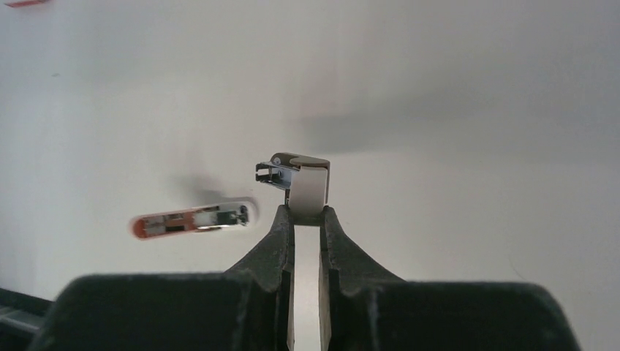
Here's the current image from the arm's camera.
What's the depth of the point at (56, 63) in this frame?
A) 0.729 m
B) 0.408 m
B
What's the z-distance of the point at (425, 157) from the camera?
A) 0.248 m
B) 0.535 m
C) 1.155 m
A
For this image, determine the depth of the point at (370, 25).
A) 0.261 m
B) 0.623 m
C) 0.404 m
A
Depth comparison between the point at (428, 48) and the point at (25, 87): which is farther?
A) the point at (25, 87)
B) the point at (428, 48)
A
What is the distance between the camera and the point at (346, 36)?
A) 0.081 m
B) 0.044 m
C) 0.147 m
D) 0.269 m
D
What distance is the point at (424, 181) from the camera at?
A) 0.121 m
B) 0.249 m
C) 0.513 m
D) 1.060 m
B
